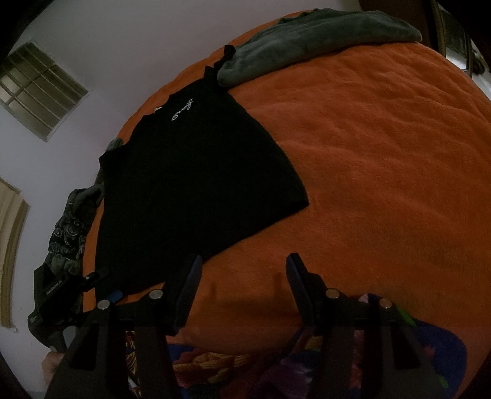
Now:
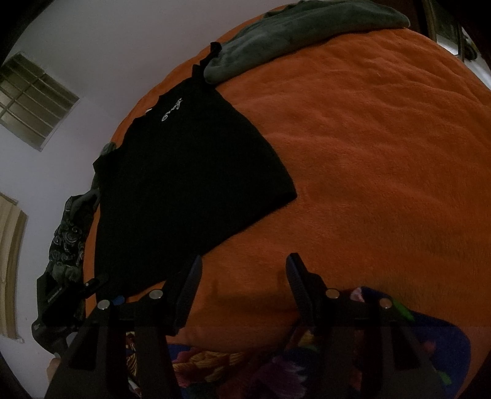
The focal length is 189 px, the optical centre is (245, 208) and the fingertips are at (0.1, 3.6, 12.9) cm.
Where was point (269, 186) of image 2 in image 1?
[281, 193]
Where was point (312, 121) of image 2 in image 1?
[325, 131]
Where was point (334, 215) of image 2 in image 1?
[344, 225]
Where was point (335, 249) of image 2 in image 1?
[343, 257]
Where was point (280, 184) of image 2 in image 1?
[292, 192]
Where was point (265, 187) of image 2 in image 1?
[277, 194]
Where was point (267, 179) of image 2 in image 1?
[279, 186]
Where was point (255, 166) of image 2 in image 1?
[267, 173]
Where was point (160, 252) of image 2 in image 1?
[164, 252]
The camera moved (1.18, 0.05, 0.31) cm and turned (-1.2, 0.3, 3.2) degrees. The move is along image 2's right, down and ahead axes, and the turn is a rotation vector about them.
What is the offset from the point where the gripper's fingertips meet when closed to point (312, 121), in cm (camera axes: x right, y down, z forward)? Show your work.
Match in image 1: (325, 131)
Lens distortion: too large to triangulate
Depth ≈ 21.0 cm
Right of the camera ≈ 8.5 cm
Down from the camera ≈ -10.9 cm
From the fingertips = (right, down, depth) − fingertips = (8.5, -10.9, 21.0) − (0.1, 3.6, 12.9) = (8.4, -14.5, 8.1) cm
Is that point where the fingertips would close? no
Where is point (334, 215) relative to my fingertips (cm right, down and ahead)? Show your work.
Match in image 1: (344, 225)
Lens distortion: too large to triangulate
Depth ≈ 15.4 cm
Right of the camera ≈ 7.9 cm
Down from the camera ≈ 0.7 cm
From the fingertips = (right, down, depth) − fingertips = (7.9, 0.7, 15.4) − (0.1, 3.6, 12.9) = (7.8, -2.9, 2.5) cm
Is that point where the fingertips would close? no
